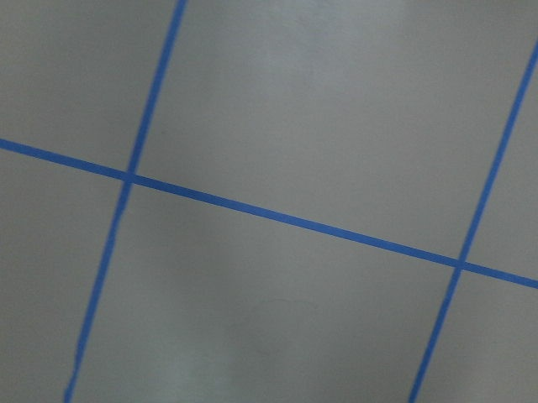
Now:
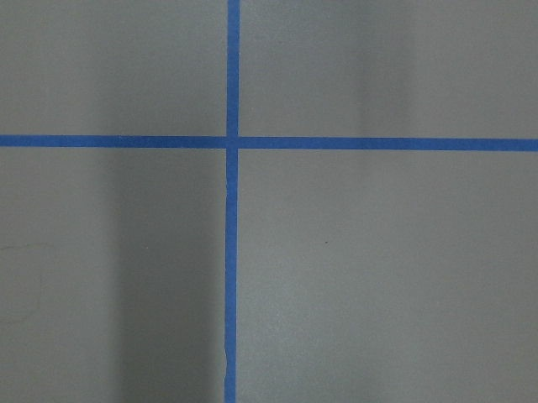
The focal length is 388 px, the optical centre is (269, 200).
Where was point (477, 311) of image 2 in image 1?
[516, 373]
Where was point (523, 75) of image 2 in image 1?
out of view
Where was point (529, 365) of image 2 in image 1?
out of view
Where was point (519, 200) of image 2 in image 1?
out of view
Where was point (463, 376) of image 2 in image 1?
out of view
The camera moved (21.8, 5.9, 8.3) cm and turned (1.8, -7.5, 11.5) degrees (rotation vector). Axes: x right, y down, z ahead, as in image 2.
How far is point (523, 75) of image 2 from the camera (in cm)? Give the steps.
Match in image 1: out of view, so can't triangulate
Estimated depth ≈ 31.7 cm
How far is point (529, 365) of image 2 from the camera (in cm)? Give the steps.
Match in image 1: out of view, so can't triangulate
Estimated depth ≈ 33.9 cm
